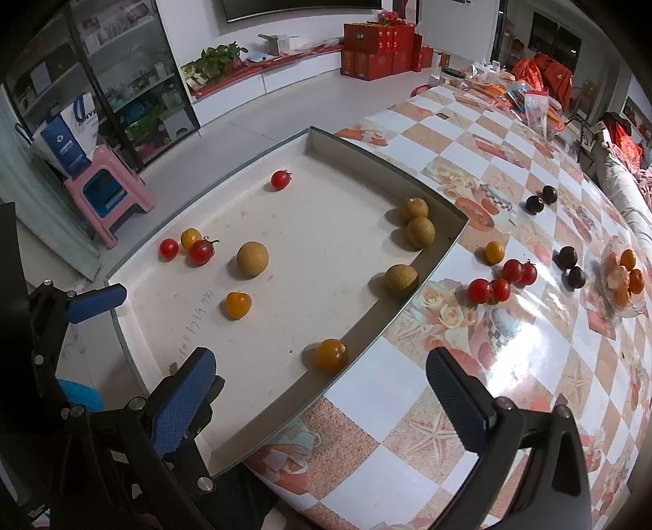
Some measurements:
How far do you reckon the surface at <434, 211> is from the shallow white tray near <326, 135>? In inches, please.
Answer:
approx. 5.9 inches
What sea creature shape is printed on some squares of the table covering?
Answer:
Starfish are printed on some of the squares.
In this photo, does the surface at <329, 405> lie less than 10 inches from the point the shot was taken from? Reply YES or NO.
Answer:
YES
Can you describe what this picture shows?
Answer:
Black gripper jaws frame a table where tomatoes and small round brown items sit in a shallow pale tray, with more tomatoes and dark round fruits on the cloth beside it and a room with red boxes and a pink stool behind.
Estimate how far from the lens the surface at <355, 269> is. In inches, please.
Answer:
approx. 8.1 inches
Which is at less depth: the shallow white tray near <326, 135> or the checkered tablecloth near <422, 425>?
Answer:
the checkered tablecloth
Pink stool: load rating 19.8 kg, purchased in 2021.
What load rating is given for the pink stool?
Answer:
The pink stool's load rating is 19.8 kg.
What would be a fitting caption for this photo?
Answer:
A robot gripper's view of small produce sorted around a table in a living space.
